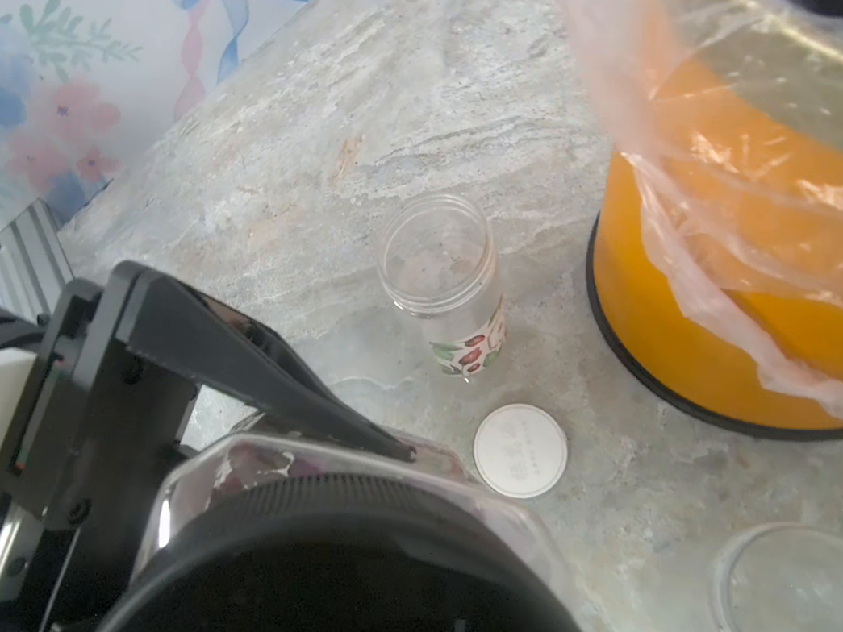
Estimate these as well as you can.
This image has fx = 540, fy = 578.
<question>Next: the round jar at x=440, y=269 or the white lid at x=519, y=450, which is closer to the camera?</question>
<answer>round jar</answer>
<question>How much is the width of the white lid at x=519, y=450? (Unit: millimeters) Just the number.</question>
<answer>67</answer>
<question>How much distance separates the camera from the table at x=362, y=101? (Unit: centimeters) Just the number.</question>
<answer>54.8</answer>
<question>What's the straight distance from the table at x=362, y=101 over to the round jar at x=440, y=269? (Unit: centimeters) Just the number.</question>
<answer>33.5</answer>
